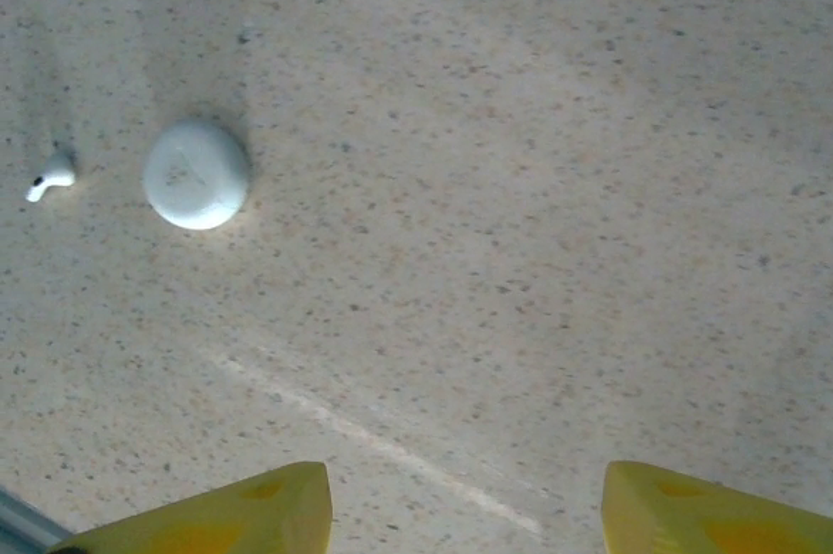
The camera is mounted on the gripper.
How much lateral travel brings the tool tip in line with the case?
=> Left 11.9 cm
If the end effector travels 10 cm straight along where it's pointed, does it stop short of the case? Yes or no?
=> Yes
